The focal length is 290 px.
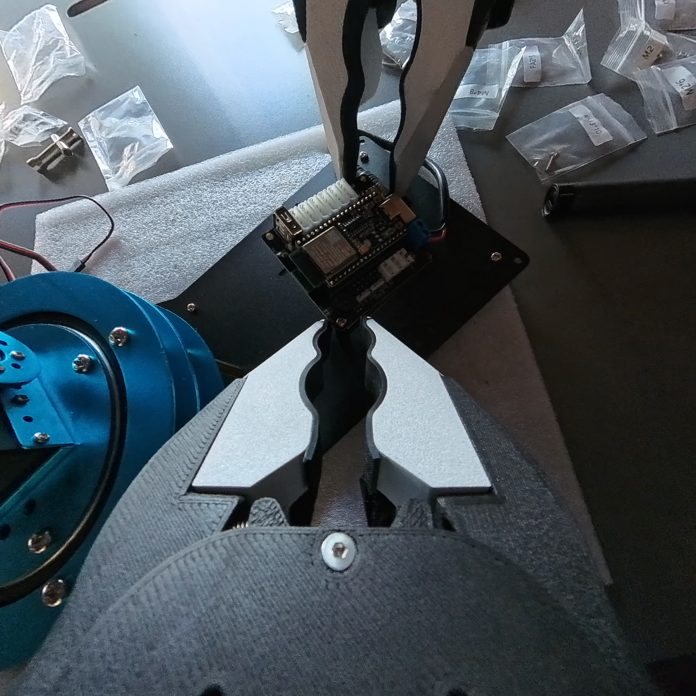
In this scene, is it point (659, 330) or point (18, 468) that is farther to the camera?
point (659, 330)

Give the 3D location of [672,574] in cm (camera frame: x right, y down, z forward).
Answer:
(13.4, 9.4, 12.1)

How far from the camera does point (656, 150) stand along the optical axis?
16.3cm

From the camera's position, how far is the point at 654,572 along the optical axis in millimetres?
122

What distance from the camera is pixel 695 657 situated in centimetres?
11.4

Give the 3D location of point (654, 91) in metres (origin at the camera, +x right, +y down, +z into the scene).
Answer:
(0.177, -0.148, 0.169)

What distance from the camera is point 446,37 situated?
111 mm

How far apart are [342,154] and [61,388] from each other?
0.498ft

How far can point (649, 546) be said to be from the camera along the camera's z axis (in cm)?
12.4

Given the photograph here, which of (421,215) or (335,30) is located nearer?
(335,30)

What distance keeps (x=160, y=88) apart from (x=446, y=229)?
275 mm

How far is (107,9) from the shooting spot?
0.932ft

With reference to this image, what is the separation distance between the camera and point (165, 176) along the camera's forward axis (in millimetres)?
213

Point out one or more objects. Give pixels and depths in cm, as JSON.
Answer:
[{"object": "black circuit board", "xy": [346, 248], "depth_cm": 13.1}, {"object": "blue stacked-disc turntable", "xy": [75, 394], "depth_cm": 9.4}, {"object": "black base plate", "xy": [471, 286], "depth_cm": 15.1}, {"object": "black rod", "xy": [621, 192], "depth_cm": 14.8}]

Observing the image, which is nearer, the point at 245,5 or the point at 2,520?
the point at 2,520

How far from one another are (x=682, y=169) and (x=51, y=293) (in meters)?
0.303

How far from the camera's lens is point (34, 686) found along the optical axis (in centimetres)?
4.0

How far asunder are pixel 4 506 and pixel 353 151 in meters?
0.190
